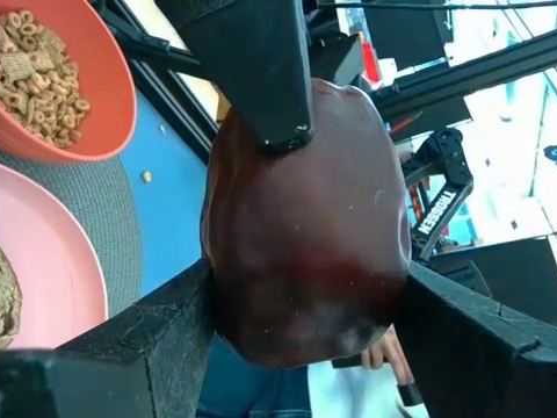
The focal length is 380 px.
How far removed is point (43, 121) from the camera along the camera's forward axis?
0.922 feet

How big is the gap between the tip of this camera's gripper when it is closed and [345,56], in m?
0.12

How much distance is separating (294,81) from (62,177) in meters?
0.31

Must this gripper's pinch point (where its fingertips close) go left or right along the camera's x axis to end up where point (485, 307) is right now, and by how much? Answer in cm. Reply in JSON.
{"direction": "right", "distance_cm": 3.3}

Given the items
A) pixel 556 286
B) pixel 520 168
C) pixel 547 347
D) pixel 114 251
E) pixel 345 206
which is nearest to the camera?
pixel 547 347

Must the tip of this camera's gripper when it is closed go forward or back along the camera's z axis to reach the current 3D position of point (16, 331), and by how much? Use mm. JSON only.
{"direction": "forward", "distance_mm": 122}

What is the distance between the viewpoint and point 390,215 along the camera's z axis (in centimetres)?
9.0

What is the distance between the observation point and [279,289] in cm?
8.6

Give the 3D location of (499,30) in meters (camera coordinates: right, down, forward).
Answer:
(2.053, -1.656, 3.530)

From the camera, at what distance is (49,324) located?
0.27m

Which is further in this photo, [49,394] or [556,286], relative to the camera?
[556,286]

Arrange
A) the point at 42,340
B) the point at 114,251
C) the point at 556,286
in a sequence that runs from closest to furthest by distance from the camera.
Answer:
1. the point at 42,340
2. the point at 114,251
3. the point at 556,286

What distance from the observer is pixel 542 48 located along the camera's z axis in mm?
458

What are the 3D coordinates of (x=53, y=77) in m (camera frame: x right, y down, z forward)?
(-0.179, -0.105, 0.292)

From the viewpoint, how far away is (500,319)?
0.07 metres

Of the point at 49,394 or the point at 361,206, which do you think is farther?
the point at 361,206

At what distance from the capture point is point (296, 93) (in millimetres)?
85

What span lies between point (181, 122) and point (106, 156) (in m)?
0.25

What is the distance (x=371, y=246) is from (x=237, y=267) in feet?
0.10

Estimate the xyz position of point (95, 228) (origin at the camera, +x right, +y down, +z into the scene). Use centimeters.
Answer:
(-17.1, 1.8, 34.5)

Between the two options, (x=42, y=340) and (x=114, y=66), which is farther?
(x=114, y=66)

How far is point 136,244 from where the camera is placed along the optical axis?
0.39 meters

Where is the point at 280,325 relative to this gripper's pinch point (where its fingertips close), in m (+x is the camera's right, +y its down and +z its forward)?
(-0.007, 0.007, -0.022)

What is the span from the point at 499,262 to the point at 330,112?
2176 millimetres

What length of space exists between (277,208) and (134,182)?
0.37 m

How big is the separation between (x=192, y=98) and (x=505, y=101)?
4188 mm

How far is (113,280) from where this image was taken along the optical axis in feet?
1.14
